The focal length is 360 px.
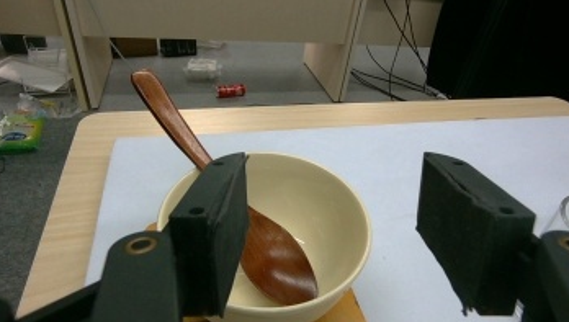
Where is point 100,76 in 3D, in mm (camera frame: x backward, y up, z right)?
(-1698, 400, -859)

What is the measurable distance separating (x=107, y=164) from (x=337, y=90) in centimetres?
165.7

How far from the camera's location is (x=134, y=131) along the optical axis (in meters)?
0.411

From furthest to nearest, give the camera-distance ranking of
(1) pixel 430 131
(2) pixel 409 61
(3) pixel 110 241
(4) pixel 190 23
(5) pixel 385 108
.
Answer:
(2) pixel 409 61, (4) pixel 190 23, (5) pixel 385 108, (1) pixel 430 131, (3) pixel 110 241

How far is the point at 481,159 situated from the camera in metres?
0.401

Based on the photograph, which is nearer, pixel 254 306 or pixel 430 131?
pixel 254 306

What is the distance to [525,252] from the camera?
0.070 metres

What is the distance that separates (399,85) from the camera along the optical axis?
2.187 m

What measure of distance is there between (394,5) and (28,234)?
65.59 inches

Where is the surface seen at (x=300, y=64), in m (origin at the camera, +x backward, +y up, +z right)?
(-2.320, 0.636, 0.105)

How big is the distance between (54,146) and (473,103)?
1428mm

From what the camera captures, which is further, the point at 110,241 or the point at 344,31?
the point at 344,31

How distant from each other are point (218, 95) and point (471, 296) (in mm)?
1816

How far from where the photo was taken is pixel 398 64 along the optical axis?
245.3cm

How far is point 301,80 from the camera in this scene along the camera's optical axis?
2.124m

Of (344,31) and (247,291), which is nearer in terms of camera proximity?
(247,291)

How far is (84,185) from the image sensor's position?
0.336 m

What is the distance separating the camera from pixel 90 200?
1.055ft

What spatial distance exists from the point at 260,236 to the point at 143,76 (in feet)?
0.422

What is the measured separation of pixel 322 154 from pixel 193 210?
31.0 centimetres

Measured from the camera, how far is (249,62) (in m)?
2.230

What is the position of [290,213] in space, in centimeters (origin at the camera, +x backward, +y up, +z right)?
(-26.6, -3.9, 0.5)

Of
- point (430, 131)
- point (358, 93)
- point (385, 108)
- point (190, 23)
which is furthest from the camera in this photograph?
point (358, 93)
